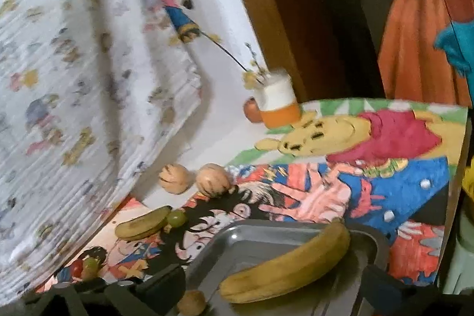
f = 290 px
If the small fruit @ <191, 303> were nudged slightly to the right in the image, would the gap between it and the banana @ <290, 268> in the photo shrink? yes
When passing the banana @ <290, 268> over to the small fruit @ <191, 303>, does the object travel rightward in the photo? no
